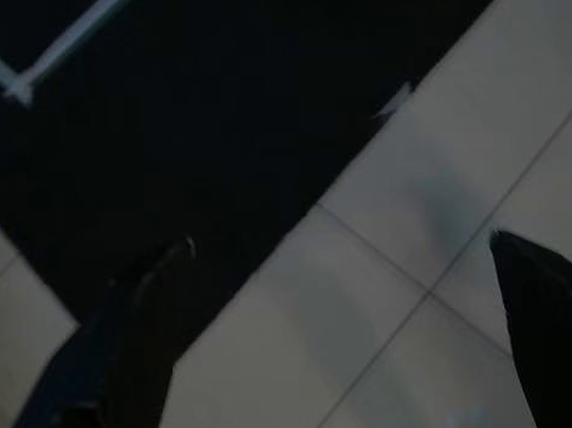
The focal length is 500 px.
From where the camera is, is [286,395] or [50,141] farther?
[50,141]

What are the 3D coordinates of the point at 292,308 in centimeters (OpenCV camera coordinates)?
(1.0, 13.9, 73.7)

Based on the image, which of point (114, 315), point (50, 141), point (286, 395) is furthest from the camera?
point (50, 141)

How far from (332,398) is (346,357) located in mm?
58

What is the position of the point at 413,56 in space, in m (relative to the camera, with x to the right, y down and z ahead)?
(0.216, -0.267, 0.819)

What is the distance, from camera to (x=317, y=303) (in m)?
0.732

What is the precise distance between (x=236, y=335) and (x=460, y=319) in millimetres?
323

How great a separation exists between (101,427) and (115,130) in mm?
888

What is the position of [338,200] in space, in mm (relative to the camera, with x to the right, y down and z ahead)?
(82, -21, 770)

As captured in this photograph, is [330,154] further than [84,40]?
No

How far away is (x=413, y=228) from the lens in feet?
2.410

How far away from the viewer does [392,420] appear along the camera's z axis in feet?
2.197

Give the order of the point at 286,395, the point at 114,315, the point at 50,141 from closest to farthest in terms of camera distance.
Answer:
the point at 114,315 < the point at 286,395 < the point at 50,141

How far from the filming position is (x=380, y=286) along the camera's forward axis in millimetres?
721

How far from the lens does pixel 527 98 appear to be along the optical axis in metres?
0.760

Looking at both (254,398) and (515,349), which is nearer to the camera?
(515,349)

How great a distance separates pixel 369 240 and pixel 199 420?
0.355 meters

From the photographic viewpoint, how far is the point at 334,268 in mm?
741

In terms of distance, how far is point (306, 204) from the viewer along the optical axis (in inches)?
30.68

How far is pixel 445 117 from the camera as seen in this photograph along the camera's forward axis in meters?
0.778

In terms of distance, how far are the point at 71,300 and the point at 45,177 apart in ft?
0.765

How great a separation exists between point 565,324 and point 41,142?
38.86 inches

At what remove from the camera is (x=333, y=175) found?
78.5 cm
